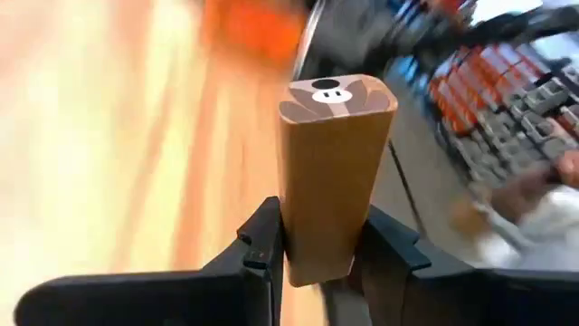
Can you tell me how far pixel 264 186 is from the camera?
415 mm

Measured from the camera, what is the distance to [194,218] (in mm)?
326

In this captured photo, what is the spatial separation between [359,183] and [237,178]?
0.330 m

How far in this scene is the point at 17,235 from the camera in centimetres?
23.1

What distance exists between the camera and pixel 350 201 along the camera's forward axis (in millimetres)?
81

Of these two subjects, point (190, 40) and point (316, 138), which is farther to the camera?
point (190, 40)

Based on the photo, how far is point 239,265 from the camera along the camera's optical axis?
61mm

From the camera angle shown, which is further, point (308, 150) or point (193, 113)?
point (193, 113)

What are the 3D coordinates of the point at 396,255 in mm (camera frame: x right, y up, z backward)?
(24, -21, -67)

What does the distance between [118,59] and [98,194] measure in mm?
213

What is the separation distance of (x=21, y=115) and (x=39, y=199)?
0.314 feet

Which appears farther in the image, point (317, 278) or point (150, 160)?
point (150, 160)

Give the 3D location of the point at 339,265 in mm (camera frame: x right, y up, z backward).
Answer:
(16, -34, -100)

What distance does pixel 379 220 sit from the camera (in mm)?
86

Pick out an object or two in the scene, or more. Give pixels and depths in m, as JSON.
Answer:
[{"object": "plain tan wooden block", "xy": [330, 172], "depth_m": 0.073}]

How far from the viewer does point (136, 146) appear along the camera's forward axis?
0.337m

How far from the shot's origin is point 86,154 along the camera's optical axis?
29.9cm

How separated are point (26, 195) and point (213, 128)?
0.223m
